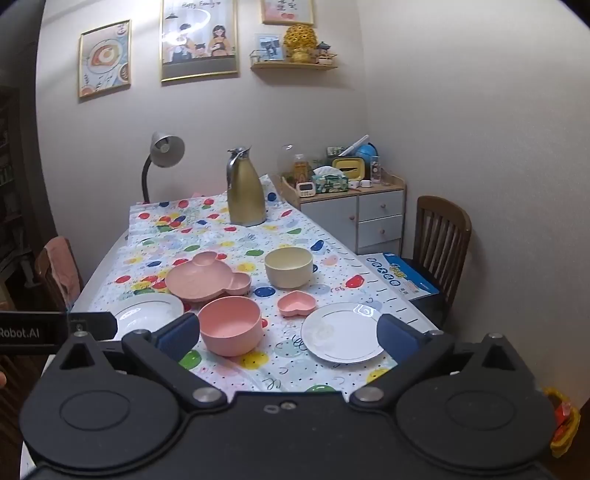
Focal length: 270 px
### Which is further off, point 73,267 or point 436,93?
point 73,267

### What's farther from the viewpoint: point 335,106 or point 302,45?
point 335,106

### Distance of point 171,74 from the lens?
1031 millimetres

### Does the gap between the lens and point 313,233 exceed 1800 millimetres? Yes or no?
no

### Find the distance between point 344,27 and the camera.
1184 millimetres

### how far between point 171,74 and point 302,45
653 millimetres

